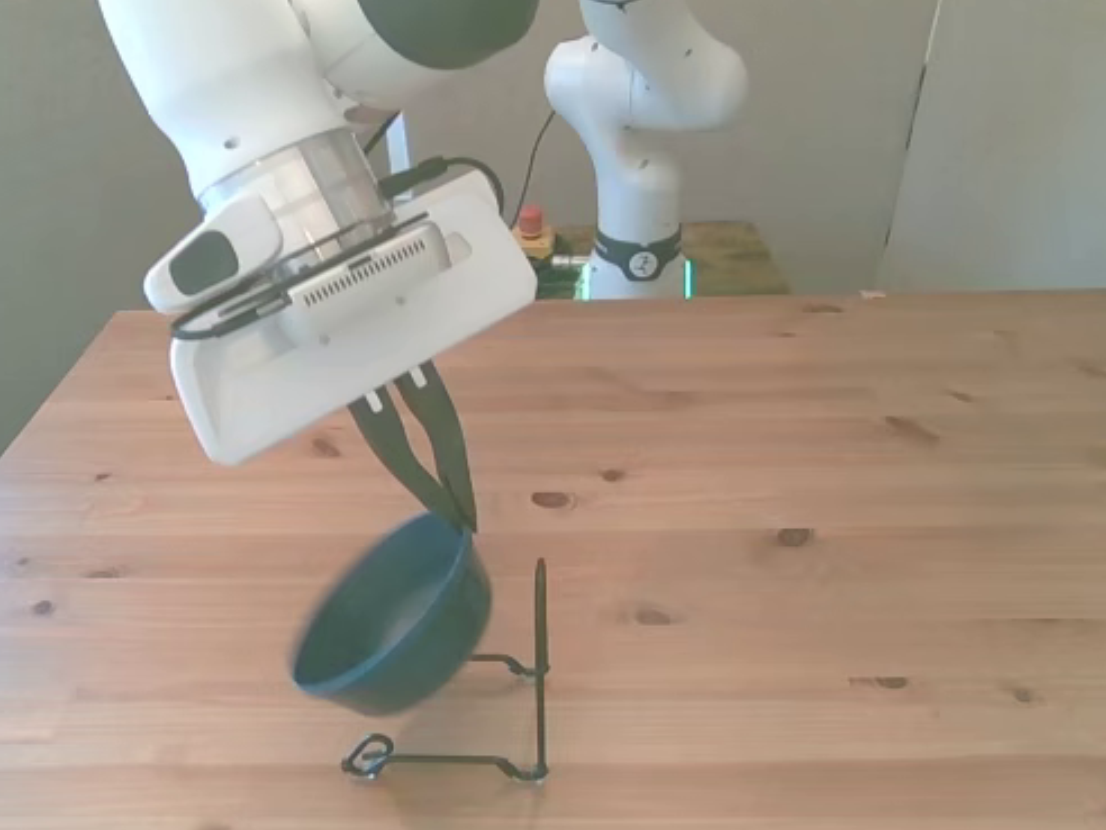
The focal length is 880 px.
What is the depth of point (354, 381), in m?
0.456
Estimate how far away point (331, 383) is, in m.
0.451
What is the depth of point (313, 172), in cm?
42.0
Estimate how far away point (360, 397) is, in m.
0.464
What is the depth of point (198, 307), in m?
0.417
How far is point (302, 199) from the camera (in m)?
0.418
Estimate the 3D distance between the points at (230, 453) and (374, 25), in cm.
22.1
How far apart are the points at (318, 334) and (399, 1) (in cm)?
16.5
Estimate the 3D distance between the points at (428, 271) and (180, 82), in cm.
14.9
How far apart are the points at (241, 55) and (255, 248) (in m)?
0.088
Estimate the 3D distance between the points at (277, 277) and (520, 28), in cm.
17.4
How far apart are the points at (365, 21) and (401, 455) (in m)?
0.221
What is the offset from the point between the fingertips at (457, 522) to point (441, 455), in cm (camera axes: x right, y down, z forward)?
-0.8, -4.0, -1.7
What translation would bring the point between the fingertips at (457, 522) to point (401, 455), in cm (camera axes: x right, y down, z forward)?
-2.9, -4.1, -2.5
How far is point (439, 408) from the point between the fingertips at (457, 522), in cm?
6.9
